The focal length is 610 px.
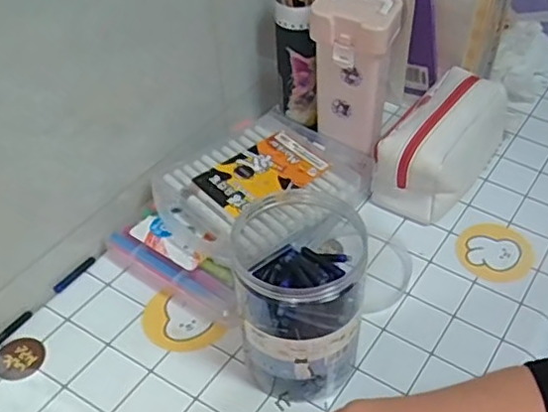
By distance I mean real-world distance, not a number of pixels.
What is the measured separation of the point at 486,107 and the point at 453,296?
24.4cm

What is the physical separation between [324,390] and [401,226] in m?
0.22

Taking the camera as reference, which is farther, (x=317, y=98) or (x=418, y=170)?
(x=317, y=98)

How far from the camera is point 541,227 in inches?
25.42

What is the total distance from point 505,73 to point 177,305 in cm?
57.7

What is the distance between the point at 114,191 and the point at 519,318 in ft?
1.35

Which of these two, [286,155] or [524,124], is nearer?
[286,155]

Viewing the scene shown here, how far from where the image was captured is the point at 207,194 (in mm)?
615

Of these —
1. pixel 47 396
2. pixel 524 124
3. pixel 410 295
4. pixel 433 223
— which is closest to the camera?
pixel 47 396

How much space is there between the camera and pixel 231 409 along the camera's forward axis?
50.3 cm

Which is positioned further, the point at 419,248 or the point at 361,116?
the point at 361,116

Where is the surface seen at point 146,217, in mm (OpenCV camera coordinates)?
(-124, 13, 625)

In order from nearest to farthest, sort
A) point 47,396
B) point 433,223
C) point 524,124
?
1. point 47,396
2. point 433,223
3. point 524,124

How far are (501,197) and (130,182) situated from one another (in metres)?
0.41

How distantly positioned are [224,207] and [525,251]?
0.32 m

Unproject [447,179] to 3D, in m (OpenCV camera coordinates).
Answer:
(0.177, -0.028, 0.613)

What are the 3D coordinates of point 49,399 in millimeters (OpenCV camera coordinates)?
(-183, 160, 519)

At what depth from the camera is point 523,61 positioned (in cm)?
86.9

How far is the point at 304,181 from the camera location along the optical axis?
62.9 cm

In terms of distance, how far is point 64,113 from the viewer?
544mm

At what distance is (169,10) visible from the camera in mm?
616

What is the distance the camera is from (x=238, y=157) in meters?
0.66

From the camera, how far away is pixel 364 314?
569 mm
